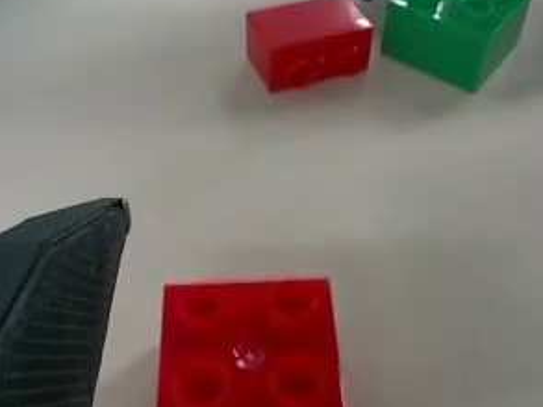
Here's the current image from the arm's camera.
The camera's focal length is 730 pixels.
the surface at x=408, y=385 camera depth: 14 centimetres
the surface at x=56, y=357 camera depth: 8 centimetres
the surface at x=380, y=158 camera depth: 18 centimetres
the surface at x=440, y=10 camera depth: 20 centimetres
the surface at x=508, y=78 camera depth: 20 centimetres
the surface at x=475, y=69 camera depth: 20 centimetres
